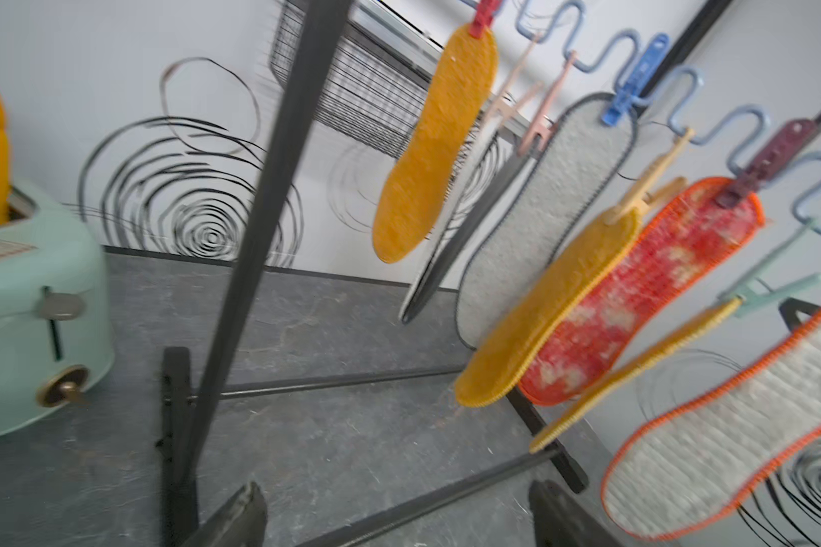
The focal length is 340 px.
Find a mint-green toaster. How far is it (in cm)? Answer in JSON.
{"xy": [13, 283], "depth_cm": 22.8}
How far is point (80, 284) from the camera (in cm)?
26.7
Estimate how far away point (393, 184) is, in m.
0.403
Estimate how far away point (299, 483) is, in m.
0.380
